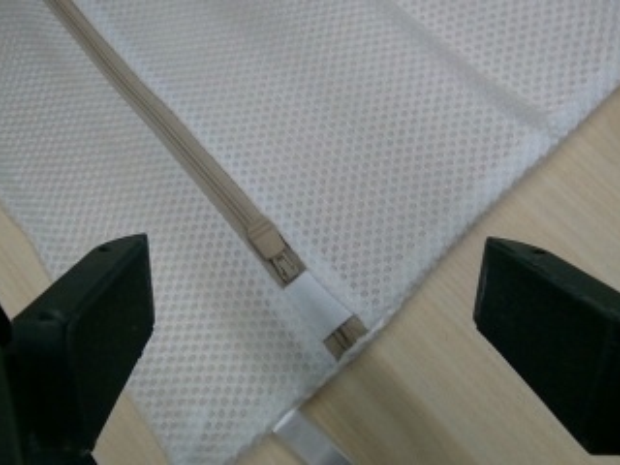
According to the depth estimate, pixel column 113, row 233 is 17.5 cm from the camera.
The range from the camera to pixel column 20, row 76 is 19.7 cm.
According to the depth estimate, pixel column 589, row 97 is 18.1 cm from the camera.
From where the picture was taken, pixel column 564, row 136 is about 17.7 cm away.
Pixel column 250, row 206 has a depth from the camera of 17.5 cm.
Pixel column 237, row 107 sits 18.6 cm from the camera.
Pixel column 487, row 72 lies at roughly 18.5 cm from the camera.
